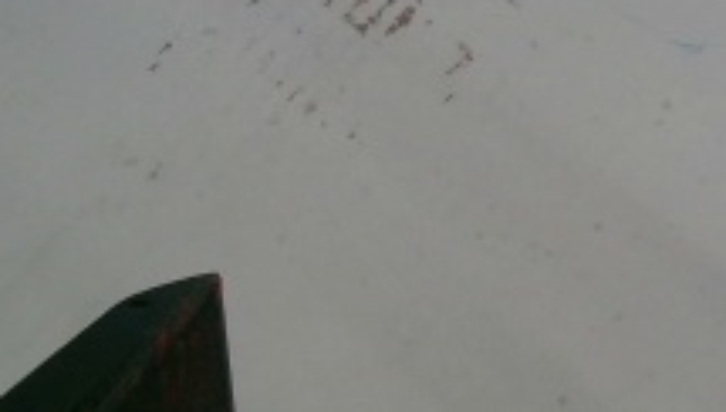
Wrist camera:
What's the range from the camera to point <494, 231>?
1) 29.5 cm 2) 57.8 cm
1)

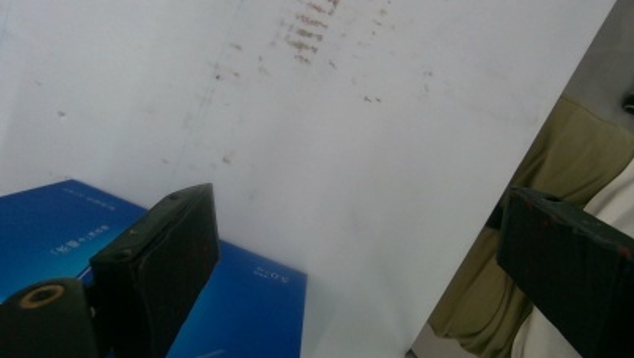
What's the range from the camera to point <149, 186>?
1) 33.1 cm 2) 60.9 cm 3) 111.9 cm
1)

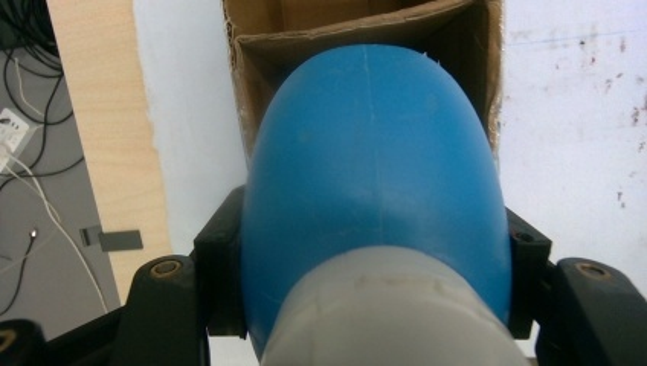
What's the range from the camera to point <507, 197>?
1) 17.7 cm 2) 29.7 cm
2)

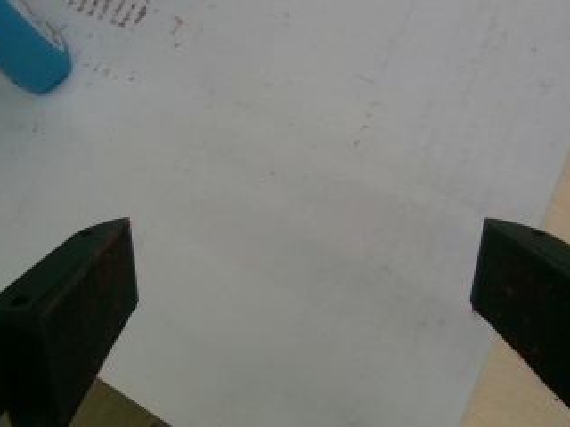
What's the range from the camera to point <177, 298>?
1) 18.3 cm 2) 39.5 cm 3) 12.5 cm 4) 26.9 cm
4)

